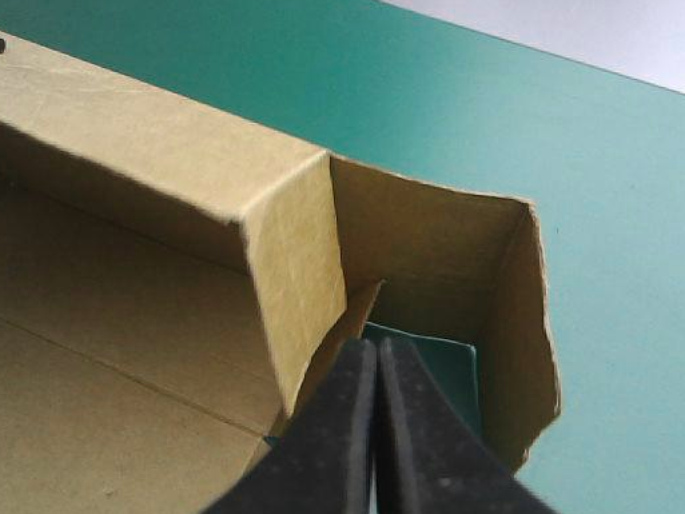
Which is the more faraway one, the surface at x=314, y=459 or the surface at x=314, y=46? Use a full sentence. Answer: In terms of distance to the camera, between the surface at x=314, y=459 and the surface at x=314, y=46 the larger belongs to the surface at x=314, y=46.
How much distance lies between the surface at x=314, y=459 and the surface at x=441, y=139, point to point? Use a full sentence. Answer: From the surface at x=314, y=459 to the surface at x=441, y=139 it is 20.8 inches.
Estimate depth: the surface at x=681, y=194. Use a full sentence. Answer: The estimated depth of the surface at x=681, y=194 from the camera is 21.8 inches.
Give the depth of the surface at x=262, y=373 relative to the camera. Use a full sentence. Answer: From the viewpoint of this photo, the surface at x=262, y=373 is 17.4 inches away.
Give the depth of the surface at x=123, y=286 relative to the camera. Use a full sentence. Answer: From the lens, the surface at x=123, y=286 is about 18.8 inches away.
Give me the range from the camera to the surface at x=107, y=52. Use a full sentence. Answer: Seen from the camera, the surface at x=107, y=52 lies at a depth of 25.5 inches.
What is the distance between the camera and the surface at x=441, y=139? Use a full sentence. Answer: The camera is separated from the surface at x=441, y=139 by 23.0 inches.
